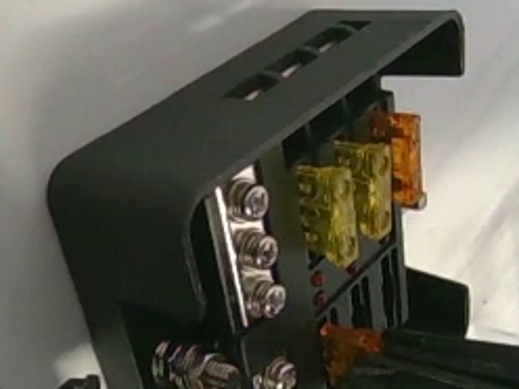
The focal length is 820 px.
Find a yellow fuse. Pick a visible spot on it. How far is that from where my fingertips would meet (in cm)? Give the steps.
Where the fingertips would meet: at (124, 386), depth ~ 15.0 cm
Yellow fuse: at (323, 185), depth ~ 14.7 cm
Ahead = object depth - fingertip depth = 14.7 - 15.0 = -0.3 cm
Right of the fingertips ~ 3.6 cm
Down from the fingertips ~ -3.6 cm
Straight-line distance = sqrt(ahead**2 + right**2 + down**2) = sqrt((-0.3)**2 + 3.6**2 + (-3.6)**2) = 5.1 cm
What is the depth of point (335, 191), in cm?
14.8
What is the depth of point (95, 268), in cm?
14.0
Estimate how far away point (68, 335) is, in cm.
15.2
